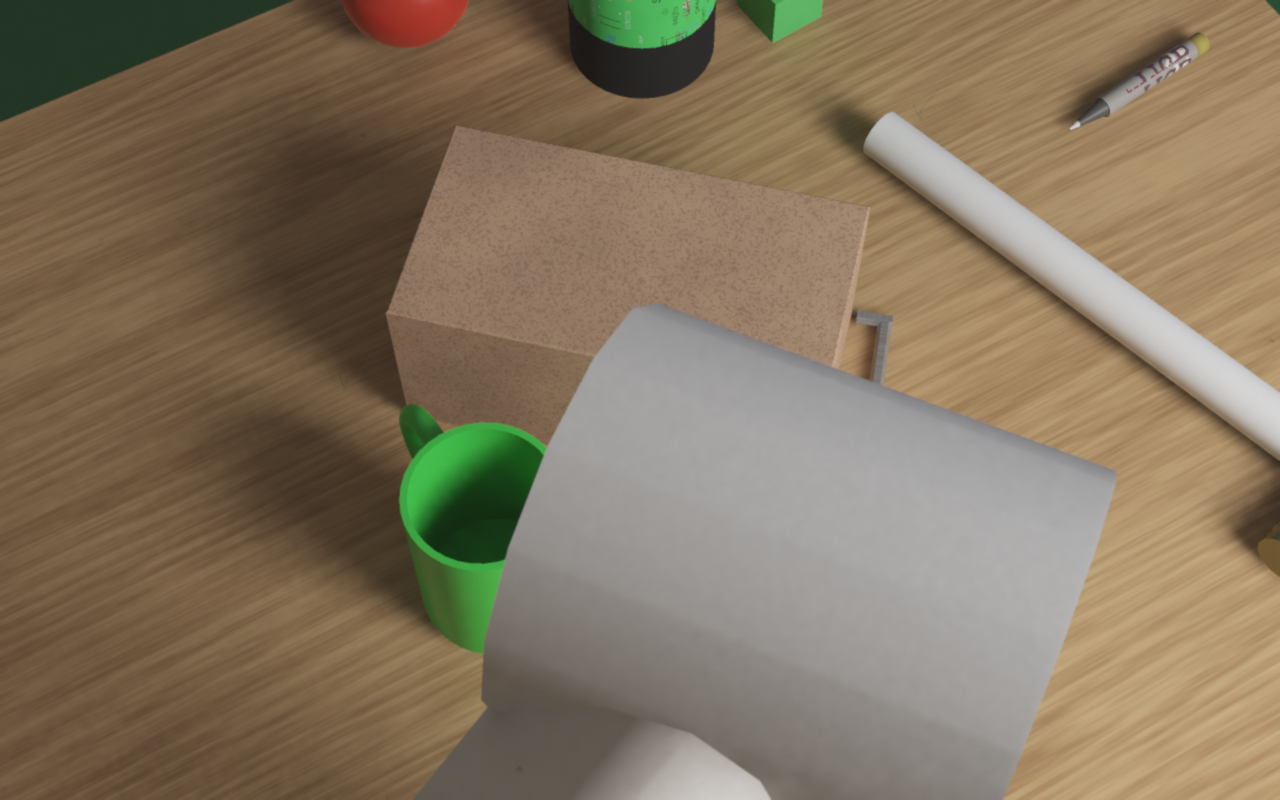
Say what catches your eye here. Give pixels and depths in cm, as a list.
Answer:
- mug (463, 515): 84.5 cm
- hex key (880, 342): 90.0 cm

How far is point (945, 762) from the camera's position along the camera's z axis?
30.8 cm

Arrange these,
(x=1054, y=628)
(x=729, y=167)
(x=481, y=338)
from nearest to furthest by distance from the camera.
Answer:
(x=1054, y=628) → (x=481, y=338) → (x=729, y=167)

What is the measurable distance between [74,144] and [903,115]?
0.424 meters

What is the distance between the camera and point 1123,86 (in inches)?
38.14

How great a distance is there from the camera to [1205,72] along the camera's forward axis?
98.7cm

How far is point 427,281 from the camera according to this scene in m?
0.816

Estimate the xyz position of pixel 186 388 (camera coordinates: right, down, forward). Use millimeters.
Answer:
(-214, -5, 896)

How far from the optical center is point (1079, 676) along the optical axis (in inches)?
32.41

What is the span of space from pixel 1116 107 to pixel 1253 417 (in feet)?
0.630

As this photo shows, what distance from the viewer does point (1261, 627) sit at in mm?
834

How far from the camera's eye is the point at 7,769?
80.4 cm

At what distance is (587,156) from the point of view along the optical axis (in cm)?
84.9

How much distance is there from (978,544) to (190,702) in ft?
1.884

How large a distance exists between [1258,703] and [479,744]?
22.09 inches

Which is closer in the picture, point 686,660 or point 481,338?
point 686,660

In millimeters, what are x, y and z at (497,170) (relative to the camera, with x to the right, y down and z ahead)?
(-64, -102, 845)

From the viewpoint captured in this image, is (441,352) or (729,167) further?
(729,167)
